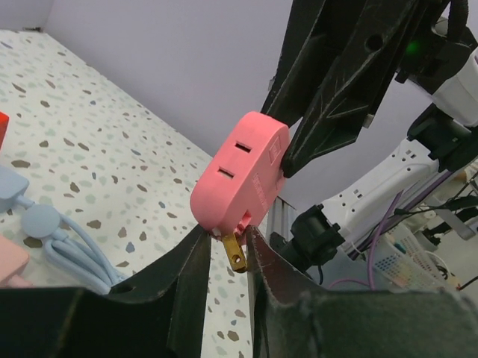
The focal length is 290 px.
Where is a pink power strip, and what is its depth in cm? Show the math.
Position in the image: (236, 190)
Edges: (210, 232), (279, 122)
Apparent span = sqrt((279 - 210)^2 + (232 - 122)^2) = 130 px
Physical span ≈ 5.3 cm
Depth = focal length * physical span / apparent span = 290 * 5.3 / 130 = 11.8 cm
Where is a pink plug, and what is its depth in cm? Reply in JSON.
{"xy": [13, 257], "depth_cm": 27.0}
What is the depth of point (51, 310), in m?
0.032
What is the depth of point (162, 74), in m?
0.749
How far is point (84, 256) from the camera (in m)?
0.318
